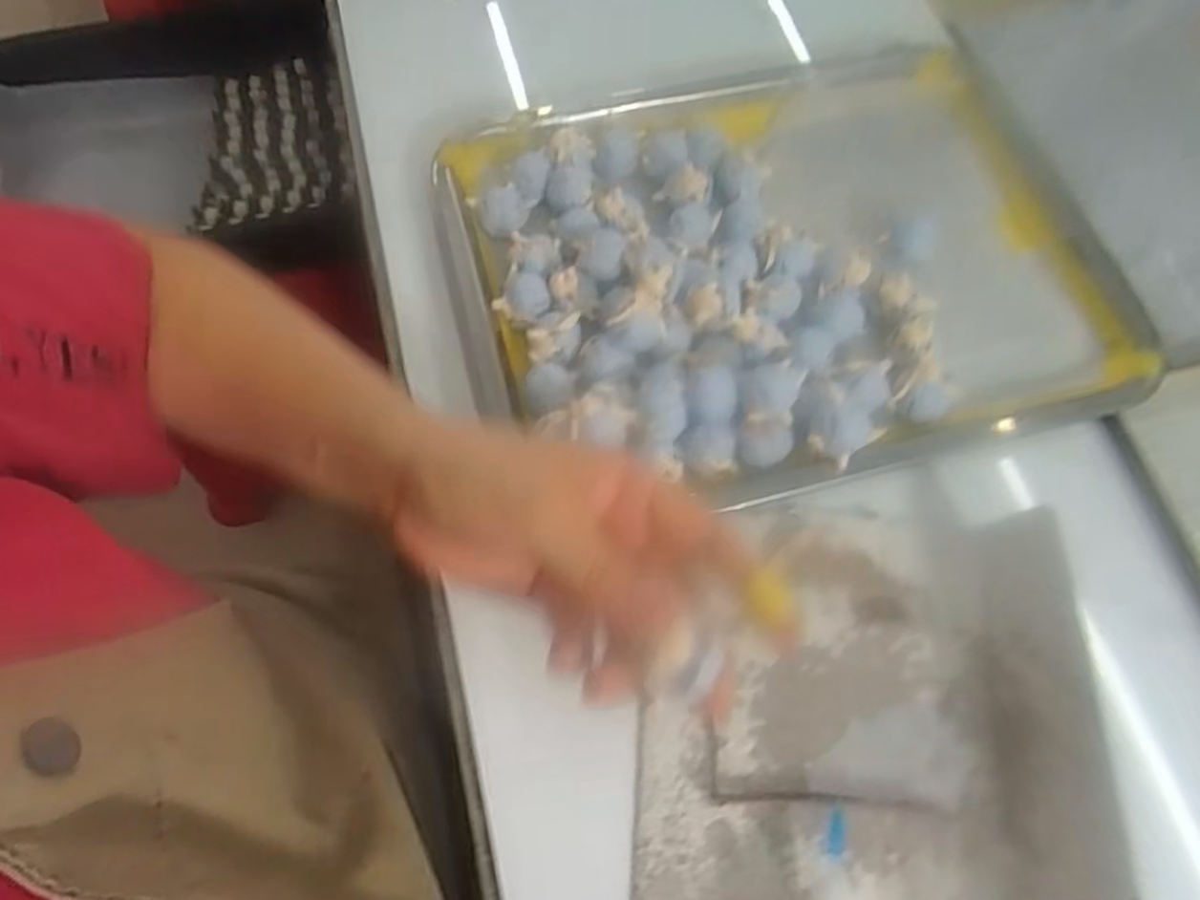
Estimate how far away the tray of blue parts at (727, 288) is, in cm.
38.8
